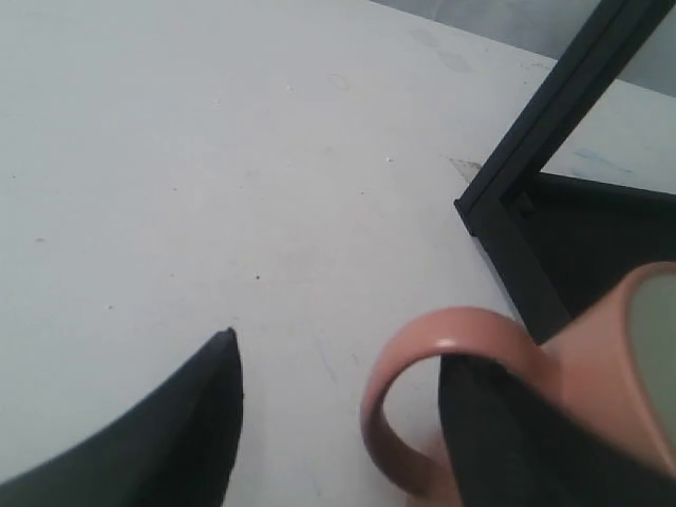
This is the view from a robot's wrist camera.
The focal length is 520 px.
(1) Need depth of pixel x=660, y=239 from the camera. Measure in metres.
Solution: Roughly 0.309m.
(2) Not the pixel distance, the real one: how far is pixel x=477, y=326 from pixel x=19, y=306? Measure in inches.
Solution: Best guess: 5.3in.
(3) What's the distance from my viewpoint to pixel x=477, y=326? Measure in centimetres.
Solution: I'd estimate 10.8cm.
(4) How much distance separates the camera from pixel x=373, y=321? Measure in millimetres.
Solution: 205mm, roughly.
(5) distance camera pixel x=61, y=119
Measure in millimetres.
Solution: Somewhere near 219mm.
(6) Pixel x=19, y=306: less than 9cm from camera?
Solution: No.
